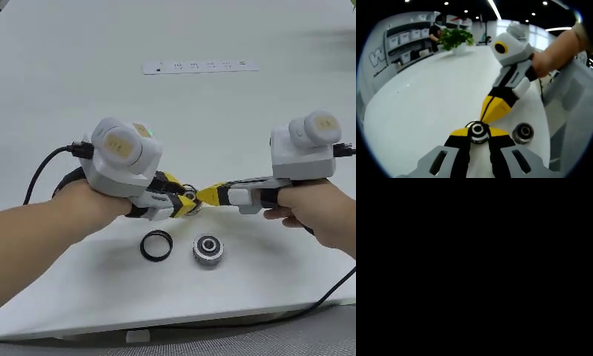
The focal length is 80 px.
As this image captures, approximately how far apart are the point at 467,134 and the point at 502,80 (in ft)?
0.375

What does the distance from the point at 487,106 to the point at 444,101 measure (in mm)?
129

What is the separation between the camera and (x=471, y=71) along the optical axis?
0.355 metres

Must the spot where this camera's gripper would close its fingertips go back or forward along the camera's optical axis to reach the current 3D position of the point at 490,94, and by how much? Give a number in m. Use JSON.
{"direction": "forward", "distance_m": 0.033}

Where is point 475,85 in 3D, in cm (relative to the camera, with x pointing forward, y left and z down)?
(26.0, 0.7, -1.8)

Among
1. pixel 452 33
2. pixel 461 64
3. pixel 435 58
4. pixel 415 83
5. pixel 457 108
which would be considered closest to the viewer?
pixel 457 108

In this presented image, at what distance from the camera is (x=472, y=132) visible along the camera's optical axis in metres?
0.115

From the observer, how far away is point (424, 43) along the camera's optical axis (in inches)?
70.45

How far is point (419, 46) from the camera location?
1.691 meters

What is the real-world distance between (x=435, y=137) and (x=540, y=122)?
0.764 feet

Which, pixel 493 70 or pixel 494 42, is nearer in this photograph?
pixel 494 42

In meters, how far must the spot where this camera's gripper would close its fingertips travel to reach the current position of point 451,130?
0.063

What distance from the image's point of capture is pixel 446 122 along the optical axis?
0.151m

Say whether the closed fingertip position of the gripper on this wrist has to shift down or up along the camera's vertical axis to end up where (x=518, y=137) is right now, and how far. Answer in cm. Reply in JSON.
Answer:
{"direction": "down", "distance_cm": 2.0}

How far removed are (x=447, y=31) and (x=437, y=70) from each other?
0.471m

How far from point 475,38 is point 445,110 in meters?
5.026

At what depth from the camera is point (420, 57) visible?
4.987 feet

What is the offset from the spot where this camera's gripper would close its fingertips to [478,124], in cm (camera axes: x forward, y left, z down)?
(1.2, 0.1, -0.1)

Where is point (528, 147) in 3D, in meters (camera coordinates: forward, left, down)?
(0.096, -0.094, 0.105)

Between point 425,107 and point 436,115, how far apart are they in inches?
2.17

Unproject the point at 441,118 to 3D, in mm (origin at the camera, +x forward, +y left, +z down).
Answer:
(159, 83, 62)

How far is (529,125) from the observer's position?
0.377ft

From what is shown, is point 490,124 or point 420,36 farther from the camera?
point 420,36

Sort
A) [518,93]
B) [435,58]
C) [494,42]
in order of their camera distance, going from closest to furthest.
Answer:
1. [518,93]
2. [494,42]
3. [435,58]

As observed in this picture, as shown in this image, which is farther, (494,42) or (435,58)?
(435,58)

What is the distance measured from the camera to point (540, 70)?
4.99 inches

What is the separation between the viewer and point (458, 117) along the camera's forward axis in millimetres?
162
